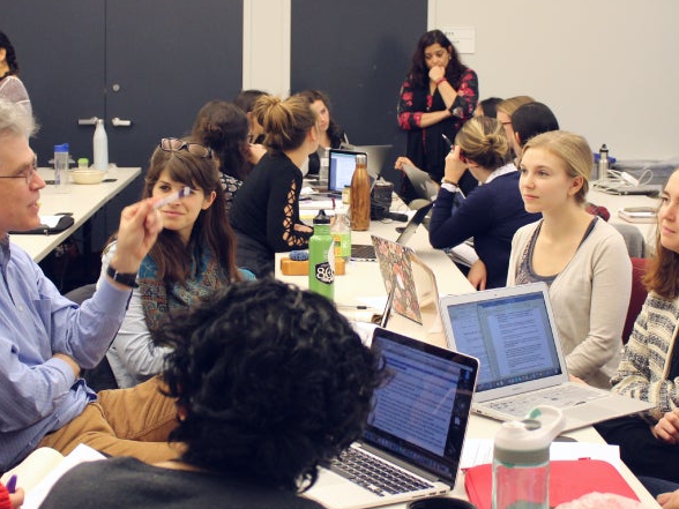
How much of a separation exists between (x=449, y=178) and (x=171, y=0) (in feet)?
14.6

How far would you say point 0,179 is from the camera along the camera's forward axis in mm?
2321

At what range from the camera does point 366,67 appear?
8460 mm

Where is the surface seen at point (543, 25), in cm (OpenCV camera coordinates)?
(155, -175, 842)

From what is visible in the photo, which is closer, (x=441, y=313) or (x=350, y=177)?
(x=441, y=313)

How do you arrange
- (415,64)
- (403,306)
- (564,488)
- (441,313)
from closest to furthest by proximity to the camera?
(564,488) < (441,313) < (403,306) < (415,64)

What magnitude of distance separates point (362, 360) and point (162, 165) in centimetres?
213

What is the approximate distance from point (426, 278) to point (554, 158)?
0.72 metres

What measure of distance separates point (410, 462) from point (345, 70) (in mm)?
6636

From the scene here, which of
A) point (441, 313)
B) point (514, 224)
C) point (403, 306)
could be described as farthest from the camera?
point (514, 224)

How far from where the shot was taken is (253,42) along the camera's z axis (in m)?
8.39

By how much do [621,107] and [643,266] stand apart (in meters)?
5.27

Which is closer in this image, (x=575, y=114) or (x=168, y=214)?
(x=168, y=214)

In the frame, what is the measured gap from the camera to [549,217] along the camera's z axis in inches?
137

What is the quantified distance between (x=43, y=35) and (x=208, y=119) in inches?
144

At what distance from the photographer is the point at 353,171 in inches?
225

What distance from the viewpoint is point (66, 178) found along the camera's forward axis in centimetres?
693

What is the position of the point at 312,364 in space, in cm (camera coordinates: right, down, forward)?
(-3, 13, 129)

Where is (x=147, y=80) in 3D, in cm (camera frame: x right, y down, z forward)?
(-148, -134, 834)

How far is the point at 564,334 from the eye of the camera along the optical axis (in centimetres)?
335

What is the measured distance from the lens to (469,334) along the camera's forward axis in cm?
255

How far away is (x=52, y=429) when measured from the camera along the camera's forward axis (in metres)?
2.36

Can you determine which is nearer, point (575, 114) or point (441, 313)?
point (441, 313)
